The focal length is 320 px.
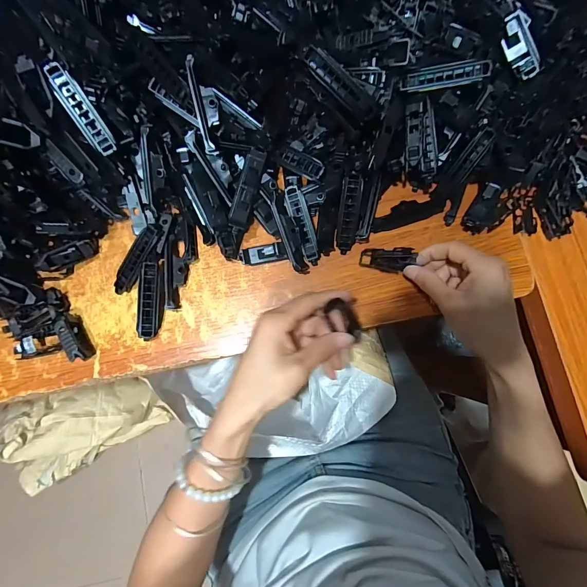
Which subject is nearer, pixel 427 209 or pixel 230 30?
pixel 230 30

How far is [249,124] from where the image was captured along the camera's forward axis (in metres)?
0.298

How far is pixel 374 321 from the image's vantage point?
0.329 metres

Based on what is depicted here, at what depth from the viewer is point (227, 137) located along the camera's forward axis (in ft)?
1.003

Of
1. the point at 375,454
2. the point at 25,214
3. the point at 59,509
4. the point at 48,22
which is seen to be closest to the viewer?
the point at 48,22

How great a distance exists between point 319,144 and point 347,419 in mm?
305

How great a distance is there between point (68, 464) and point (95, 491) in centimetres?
18.4

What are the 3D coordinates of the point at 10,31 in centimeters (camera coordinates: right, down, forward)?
(-23.4, -21.6, 26.5)

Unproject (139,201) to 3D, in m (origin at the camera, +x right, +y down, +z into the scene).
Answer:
(-0.153, -0.091, 0.318)

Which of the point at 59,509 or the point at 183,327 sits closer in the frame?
the point at 183,327

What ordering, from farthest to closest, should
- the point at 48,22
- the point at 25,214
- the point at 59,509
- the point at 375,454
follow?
the point at 59,509
the point at 375,454
the point at 25,214
the point at 48,22

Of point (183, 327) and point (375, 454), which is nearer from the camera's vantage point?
point (183, 327)

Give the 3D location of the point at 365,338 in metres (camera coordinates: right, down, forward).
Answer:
(0.090, 0.056, 0.402)

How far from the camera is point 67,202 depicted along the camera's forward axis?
0.323 metres

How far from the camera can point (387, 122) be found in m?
0.296

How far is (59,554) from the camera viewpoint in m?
0.829

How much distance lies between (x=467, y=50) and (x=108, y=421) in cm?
86.3

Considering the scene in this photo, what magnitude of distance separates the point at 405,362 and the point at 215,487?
301 millimetres

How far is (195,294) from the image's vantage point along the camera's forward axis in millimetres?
335

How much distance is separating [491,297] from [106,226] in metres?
0.380

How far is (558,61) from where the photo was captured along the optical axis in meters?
0.318

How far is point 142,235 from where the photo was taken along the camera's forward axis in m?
0.318

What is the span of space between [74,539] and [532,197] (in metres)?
1.227
